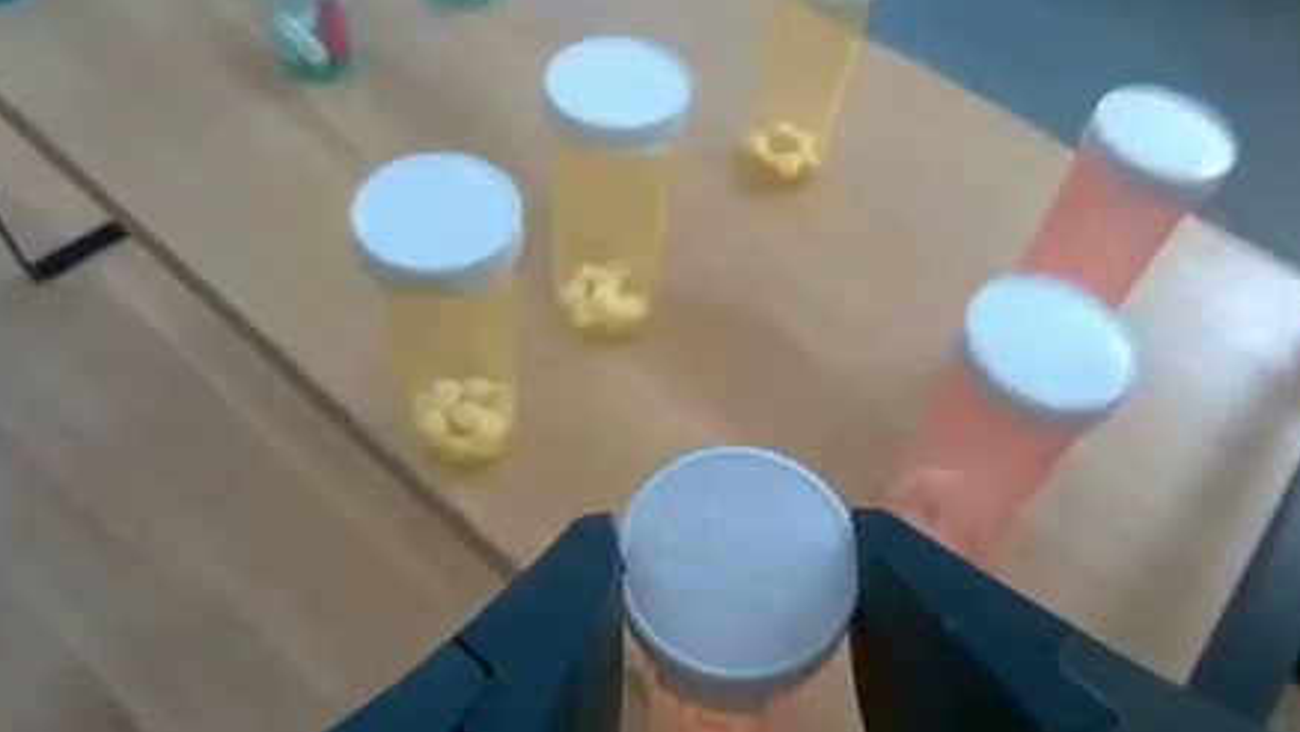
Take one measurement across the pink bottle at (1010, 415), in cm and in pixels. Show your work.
True size ≈ 2.2 cm
Edges: (943, 374), (1067, 451)
Apparent size = √((1067 − 943)² + (451 − 374)²) = 146 px
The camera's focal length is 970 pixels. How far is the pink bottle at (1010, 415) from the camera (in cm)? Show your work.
Distance from the camera = focal length × true size ÷ apparent size = 970 × 2.2 ÷ 146 = 14.6 cm
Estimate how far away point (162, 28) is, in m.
0.27
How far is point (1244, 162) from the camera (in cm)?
192.5
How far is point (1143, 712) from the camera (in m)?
0.06
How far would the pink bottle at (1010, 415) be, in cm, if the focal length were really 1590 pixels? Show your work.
Distance from the camera = focal length × true size ÷ apparent size = 1590 × 2.2 ÷ 146 = 24.0 cm
